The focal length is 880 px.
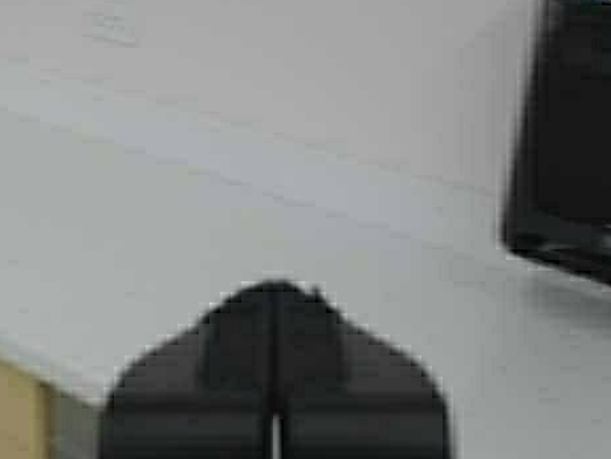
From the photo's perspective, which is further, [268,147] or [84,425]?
[268,147]

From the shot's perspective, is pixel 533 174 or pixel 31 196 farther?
pixel 31 196

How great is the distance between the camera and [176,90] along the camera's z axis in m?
1.442

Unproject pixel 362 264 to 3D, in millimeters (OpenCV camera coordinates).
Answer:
(77, 48, 1191)

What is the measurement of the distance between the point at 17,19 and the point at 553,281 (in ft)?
3.416

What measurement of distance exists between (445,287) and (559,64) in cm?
34.0

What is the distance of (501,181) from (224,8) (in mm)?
494

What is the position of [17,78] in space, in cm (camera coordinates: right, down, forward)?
(-53.5, -28.0, 163.9)

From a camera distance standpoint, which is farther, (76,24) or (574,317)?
(76,24)

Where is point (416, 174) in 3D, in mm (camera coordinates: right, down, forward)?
(156, -77, 1240)

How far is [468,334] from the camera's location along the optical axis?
40.92 inches

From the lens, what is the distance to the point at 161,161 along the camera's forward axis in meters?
1.493

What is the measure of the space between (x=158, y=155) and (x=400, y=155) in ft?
1.529

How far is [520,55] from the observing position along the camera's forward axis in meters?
1.116

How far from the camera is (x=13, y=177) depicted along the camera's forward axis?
4.511 feet

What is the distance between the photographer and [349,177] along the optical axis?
4.260ft

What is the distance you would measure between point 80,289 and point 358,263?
14.62 inches

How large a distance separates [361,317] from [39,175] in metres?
0.623

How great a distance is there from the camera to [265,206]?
1.346m

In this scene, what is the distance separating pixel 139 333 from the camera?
979 mm

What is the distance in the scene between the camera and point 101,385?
89.2 cm
